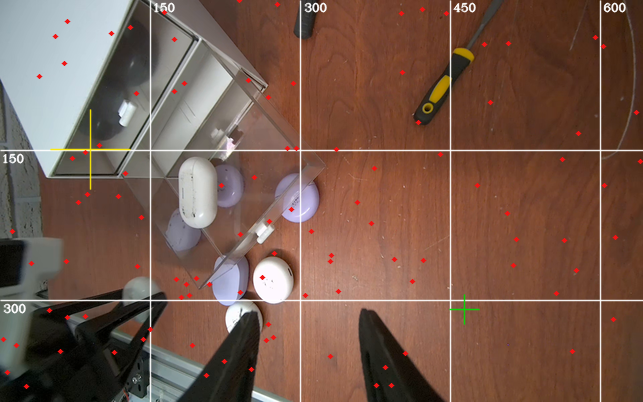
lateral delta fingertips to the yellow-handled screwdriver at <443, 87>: Right 0.108 meters
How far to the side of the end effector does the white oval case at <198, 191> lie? Left 0.109 meters
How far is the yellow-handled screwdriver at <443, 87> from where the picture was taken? About 0.188 meters
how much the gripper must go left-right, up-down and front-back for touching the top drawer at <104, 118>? Left 0.160 meters, up 0.061 meters, forward 0.116 meters
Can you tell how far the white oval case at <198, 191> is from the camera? About 0.215 meters
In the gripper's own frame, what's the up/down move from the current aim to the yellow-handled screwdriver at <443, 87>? Up 0.080 meters
